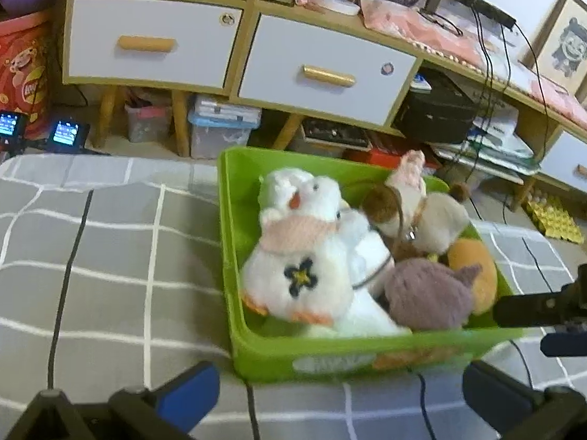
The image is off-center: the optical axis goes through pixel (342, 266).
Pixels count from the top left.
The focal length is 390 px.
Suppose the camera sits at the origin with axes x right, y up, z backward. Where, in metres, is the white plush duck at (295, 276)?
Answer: -0.029, -0.001, -0.224
